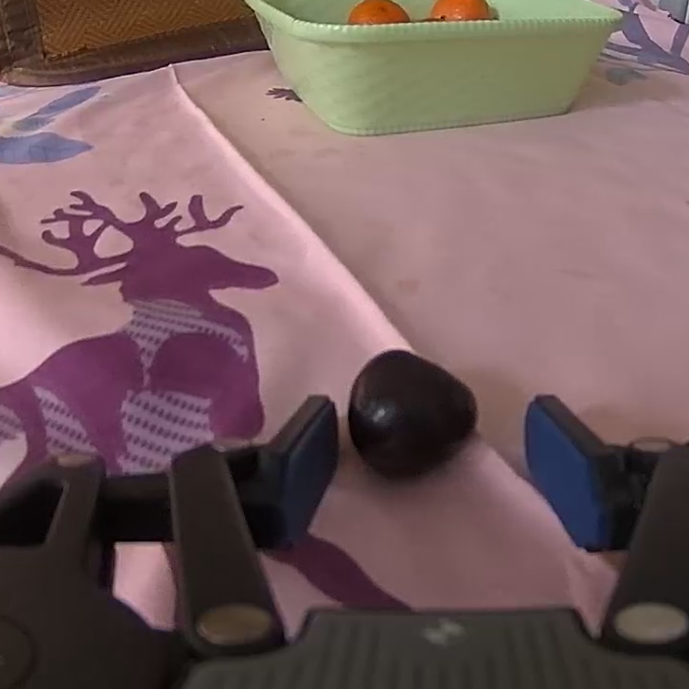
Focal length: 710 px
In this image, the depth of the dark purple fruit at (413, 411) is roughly 15.0 centimeters.
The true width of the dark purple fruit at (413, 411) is 2.8 centimeters.
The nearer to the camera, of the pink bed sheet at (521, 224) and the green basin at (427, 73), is the pink bed sheet.
